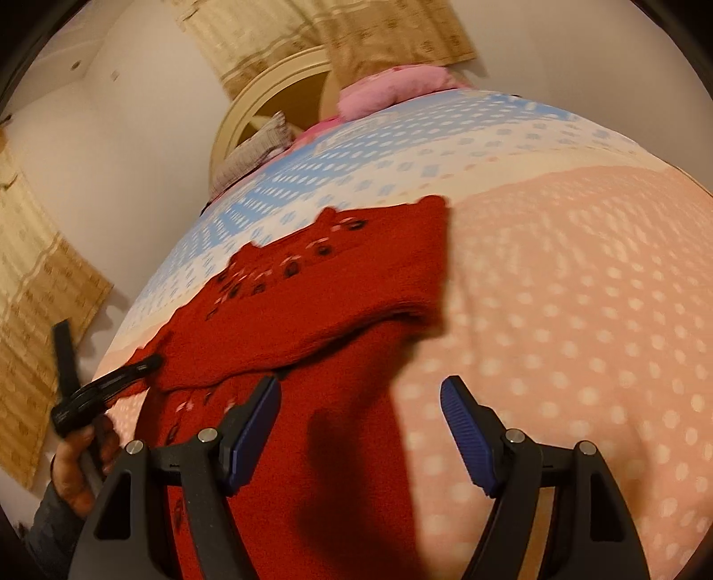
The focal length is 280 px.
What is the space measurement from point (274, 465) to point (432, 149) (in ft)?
1.508

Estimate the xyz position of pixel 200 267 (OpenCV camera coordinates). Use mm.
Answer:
(-351, -86, 527)

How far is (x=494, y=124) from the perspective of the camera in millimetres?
372

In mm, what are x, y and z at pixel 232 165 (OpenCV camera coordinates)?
(-783, -873, 1392)

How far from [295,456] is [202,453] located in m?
0.085

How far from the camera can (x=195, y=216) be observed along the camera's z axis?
1999 millimetres

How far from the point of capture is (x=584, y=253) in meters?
0.144

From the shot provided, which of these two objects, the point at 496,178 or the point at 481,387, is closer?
the point at 481,387

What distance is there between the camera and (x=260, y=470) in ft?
0.447

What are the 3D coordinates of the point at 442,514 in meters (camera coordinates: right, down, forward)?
(0.037, 0.093, 0.093)

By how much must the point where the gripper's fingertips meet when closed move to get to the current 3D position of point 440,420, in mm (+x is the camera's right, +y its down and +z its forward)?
(40, 21, -2)

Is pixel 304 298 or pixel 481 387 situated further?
pixel 304 298

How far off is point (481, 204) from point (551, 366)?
0.184 m

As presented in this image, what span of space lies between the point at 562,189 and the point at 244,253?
1.396ft

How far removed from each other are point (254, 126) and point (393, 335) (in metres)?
1.910

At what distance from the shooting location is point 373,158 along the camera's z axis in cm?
48.2

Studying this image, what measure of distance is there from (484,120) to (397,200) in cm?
32.6

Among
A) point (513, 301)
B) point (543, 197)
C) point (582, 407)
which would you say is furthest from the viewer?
point (543, 197)

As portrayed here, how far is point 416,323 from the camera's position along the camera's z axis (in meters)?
0.162

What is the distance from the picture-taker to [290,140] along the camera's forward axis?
1.392 metres

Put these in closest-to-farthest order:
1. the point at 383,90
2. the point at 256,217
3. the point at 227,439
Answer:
the point at 227,439
the point at 256,217
the point at 383,90

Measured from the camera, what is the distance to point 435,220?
231 millimetres

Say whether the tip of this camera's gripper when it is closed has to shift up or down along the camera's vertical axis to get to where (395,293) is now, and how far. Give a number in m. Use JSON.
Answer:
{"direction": "up", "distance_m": 0.045}

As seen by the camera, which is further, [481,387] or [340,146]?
[340,146]

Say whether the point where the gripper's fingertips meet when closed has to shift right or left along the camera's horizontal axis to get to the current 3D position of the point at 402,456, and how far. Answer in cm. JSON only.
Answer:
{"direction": "right", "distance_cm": 2.0}

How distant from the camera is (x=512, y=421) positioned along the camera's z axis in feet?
0.346

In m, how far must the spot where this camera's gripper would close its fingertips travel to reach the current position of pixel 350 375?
0.024
